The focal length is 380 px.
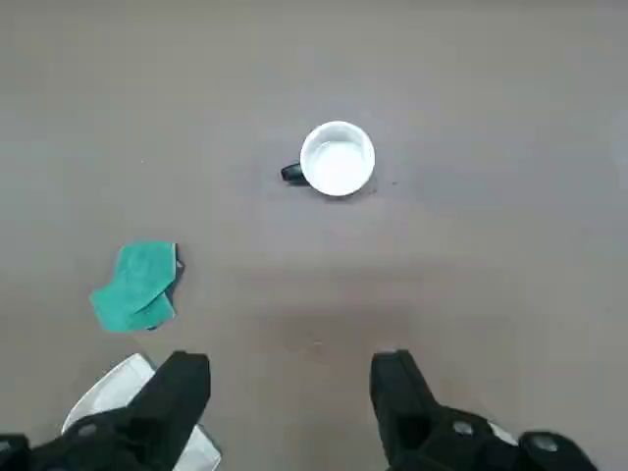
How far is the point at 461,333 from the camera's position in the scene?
0.595 metres

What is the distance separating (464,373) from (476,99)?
1.391 feet

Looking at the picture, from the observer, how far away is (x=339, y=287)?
59.1cm

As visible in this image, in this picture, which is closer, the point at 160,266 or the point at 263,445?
the point at 160,266

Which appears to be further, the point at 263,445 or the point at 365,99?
the point at 263,445

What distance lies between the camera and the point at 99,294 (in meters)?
0.550

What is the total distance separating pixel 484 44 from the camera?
0.556m

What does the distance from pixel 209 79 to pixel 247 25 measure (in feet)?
0.323

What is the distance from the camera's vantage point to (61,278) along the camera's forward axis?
0.596m

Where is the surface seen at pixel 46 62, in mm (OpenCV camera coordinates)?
(-407, -267, 567)

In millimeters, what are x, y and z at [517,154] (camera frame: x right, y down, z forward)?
(303, -129, 570)

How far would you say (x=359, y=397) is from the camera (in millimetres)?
607

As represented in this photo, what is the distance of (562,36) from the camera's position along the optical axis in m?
0.553

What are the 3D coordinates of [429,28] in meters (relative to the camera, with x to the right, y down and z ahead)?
(0.165, -0.311, 0.555)

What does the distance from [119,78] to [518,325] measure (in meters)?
0.722

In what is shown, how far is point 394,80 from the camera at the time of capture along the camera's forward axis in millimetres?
563

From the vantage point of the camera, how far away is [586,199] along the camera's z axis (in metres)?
0.574

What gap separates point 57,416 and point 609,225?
0.932 metres

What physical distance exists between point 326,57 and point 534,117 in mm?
324

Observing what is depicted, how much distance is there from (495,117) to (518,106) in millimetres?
38
